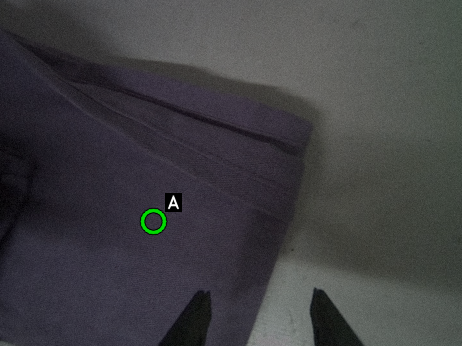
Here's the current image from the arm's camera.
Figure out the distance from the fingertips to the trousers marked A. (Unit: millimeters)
I estimate 85mm.
